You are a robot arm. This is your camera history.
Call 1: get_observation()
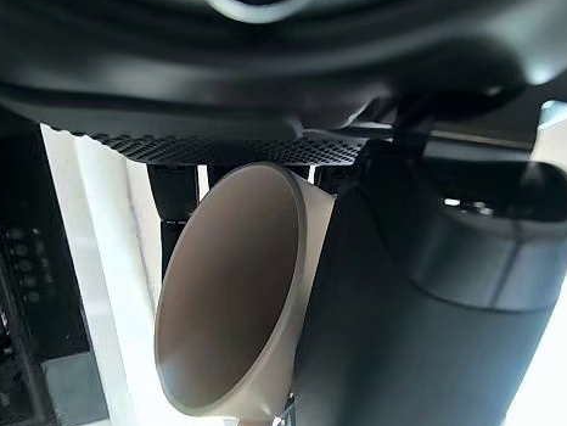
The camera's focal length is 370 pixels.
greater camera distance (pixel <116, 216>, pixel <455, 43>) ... pixel <116, 216>
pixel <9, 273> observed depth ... 54.2 cm
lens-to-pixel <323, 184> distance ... 15.0 cm
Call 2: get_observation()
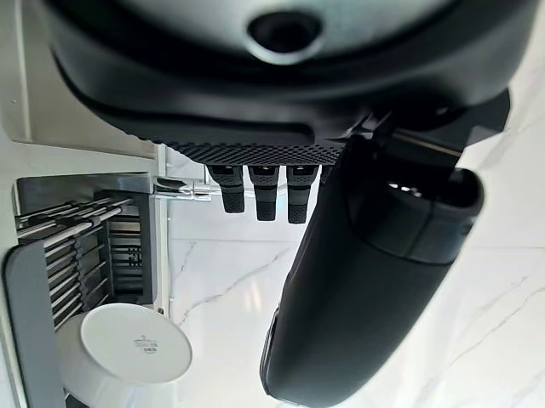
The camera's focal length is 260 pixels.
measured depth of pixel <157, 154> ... 43.7 cm
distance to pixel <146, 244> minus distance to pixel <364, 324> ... 38.8 cm
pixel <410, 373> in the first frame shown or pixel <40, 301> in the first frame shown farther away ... pixel <40, 301> in the first frame shown
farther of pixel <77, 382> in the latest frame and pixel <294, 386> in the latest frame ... pixel <77, 382> in the latest frame
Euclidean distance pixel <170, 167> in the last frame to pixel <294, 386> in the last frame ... 46.0 cm
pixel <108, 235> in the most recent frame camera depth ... 43.6 cm
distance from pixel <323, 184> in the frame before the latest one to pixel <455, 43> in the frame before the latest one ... 10.1 cm
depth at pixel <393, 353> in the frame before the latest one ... 6.4 cm
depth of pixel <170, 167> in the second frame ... 47.2 cm
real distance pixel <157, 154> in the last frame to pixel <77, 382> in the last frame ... 32.4 cm
